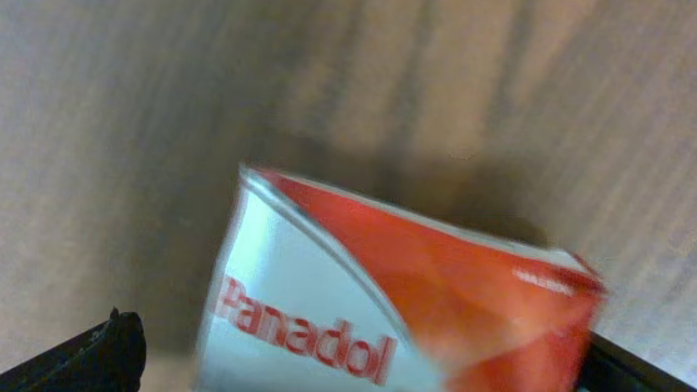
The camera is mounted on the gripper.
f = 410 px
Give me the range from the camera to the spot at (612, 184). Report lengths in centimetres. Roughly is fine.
10 cm
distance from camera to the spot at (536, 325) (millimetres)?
71 mm
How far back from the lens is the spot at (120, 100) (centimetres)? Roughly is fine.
13 cm
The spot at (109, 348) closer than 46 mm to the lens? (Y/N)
N
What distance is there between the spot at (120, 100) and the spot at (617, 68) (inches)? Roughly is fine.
6 in
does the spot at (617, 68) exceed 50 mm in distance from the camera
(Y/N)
Y
